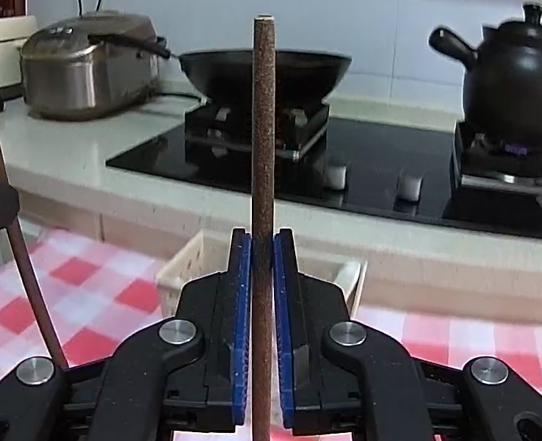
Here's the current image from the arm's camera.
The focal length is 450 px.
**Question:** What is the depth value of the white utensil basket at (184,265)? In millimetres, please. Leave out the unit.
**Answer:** 376

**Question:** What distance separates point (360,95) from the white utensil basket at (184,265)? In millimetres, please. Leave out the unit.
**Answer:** 772

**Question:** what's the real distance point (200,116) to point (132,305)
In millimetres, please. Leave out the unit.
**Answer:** 366

